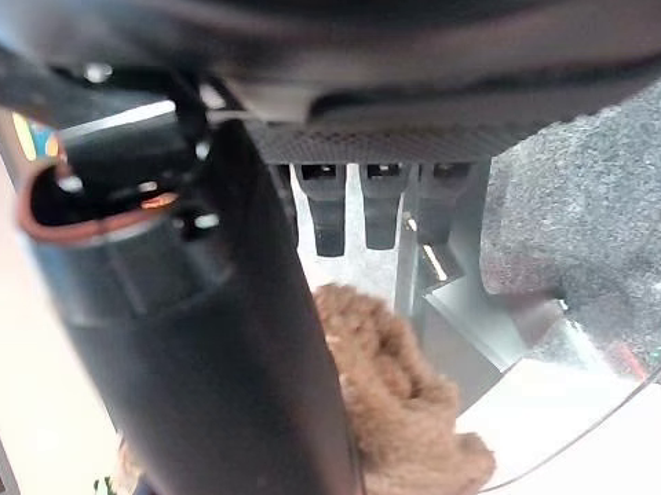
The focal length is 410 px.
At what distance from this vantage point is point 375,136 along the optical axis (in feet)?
0.255

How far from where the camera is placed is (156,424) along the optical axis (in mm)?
69

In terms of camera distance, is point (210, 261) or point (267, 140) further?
point (267, 140)

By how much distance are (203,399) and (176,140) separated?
4.1cm

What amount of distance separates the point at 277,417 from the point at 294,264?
0.029 m

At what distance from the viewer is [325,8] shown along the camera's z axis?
47mm

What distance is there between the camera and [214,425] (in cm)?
7.1

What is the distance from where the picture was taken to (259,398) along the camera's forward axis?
7.2 cm

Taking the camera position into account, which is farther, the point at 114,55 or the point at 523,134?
the point at 523,134

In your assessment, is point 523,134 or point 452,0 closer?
point 452,0

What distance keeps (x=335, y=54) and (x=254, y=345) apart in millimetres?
45

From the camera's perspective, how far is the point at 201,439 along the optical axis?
0.072 meters

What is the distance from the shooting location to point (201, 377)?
6.6 centimetres

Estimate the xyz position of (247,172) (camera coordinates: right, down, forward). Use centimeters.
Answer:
(-1.3, -1.1, 6.4)

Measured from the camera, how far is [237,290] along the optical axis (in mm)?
64

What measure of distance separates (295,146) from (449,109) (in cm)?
3.3

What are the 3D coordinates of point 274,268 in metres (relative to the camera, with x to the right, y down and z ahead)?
(-0.009, 0.004, 0.069)

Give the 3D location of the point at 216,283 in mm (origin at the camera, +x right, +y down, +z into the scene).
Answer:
(-17, 5, 61)

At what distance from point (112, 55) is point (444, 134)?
5.3cm

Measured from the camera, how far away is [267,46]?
0.168 ft
